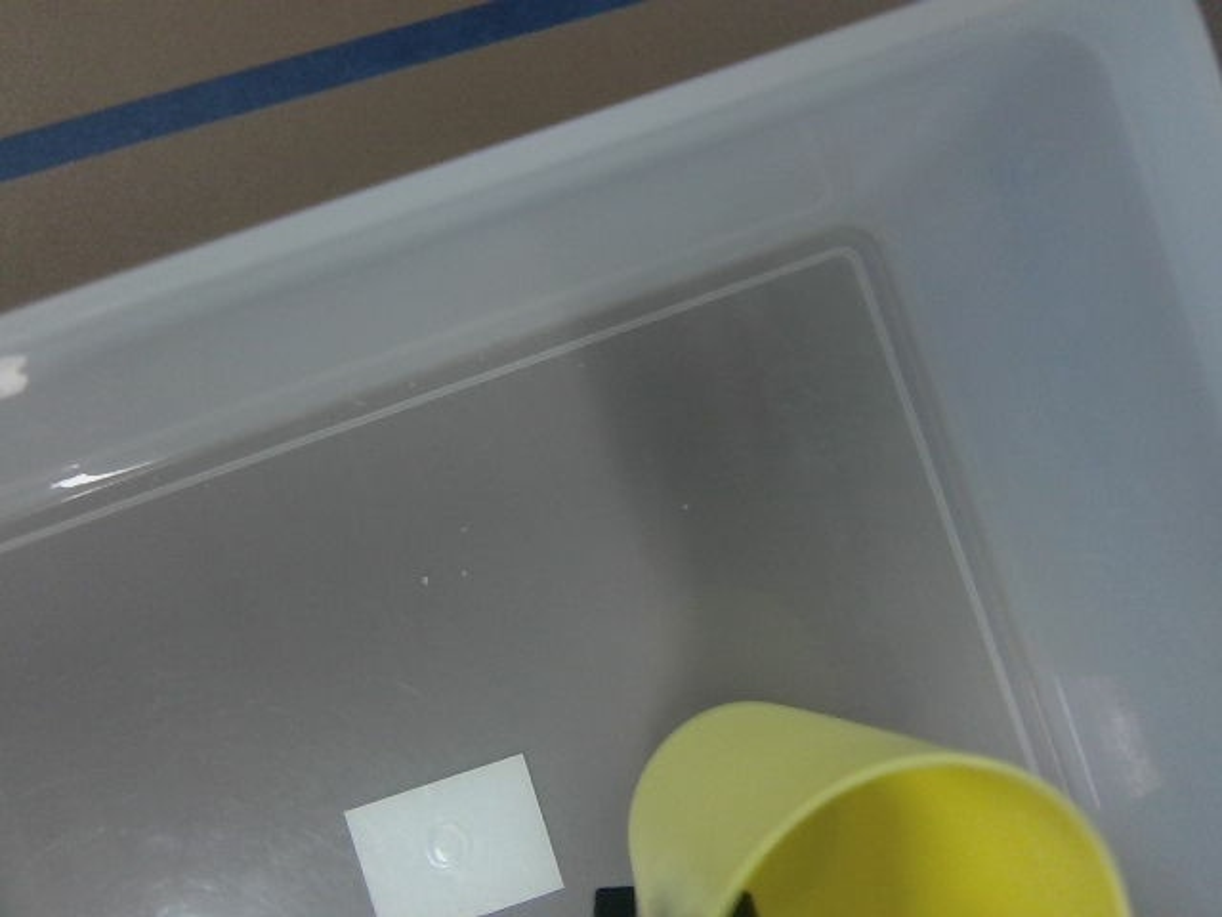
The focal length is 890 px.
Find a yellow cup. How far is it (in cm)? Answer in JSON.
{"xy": [770, 810], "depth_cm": 16.5}
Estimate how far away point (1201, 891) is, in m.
0.229
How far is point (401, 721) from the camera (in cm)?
21.6
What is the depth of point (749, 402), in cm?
22.2
